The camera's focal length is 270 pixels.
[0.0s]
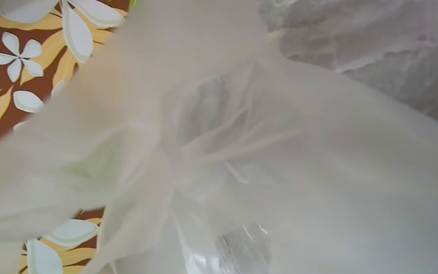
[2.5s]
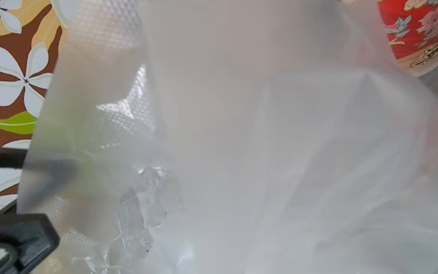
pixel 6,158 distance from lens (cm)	15.2
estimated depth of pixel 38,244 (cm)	10.5
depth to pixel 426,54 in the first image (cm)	15.3
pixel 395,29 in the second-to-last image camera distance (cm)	17.1
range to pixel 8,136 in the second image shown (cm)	54.8
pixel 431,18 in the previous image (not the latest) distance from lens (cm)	15.4
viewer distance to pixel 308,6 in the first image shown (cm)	24.0
